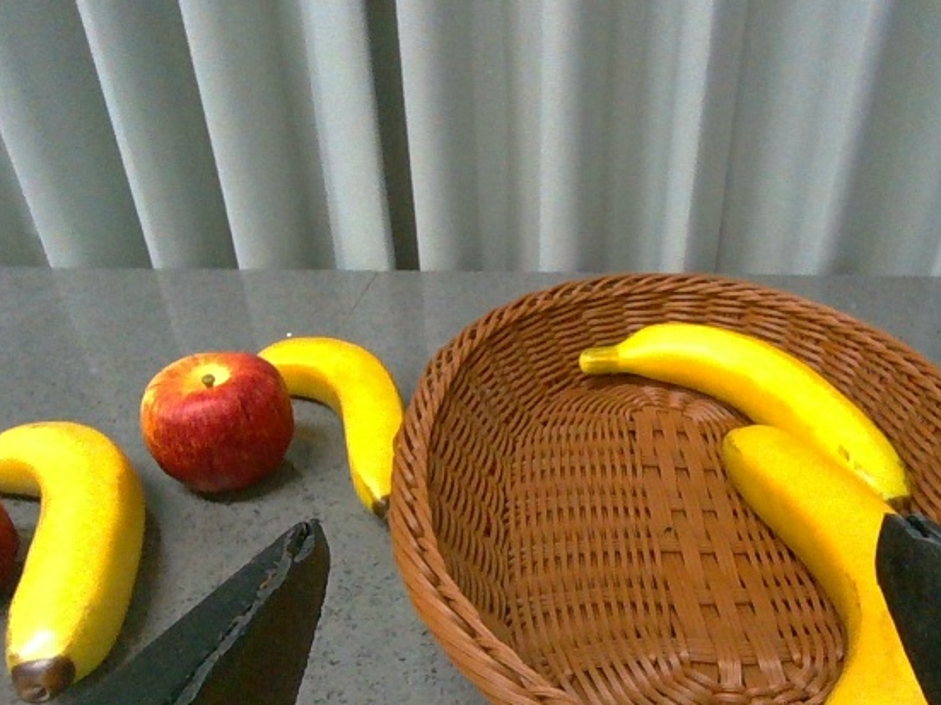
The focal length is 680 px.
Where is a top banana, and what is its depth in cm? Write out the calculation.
Position in the image: (733, 366)
Endpoints: (629, 337), (896, 451)
Size in the image = √((896 - 629)² + (451 - 337)²) = 290 px
Actual size ≈ 15.9 cm
Distance = focal length · actual size / size in the image = 680 · 15.9 / 290 = 37.3 cm
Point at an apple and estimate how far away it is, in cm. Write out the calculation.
Position in the image: (216, 415)
Endpoints: (216, 352), (216, 492)
Size in the image = 492 - 352 = 140 px
Actual size ≈ 7.2 cm
Distance = focal length · actual size / size in the image = 680 · 7.2 / 140 = 35.0 cm
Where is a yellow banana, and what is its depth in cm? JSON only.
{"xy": [72, 596], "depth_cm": 25.4}
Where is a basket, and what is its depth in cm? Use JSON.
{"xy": [584, 562], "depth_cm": 29.9}
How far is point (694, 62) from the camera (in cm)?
56.3
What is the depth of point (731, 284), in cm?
42.6
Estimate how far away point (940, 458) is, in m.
0.309
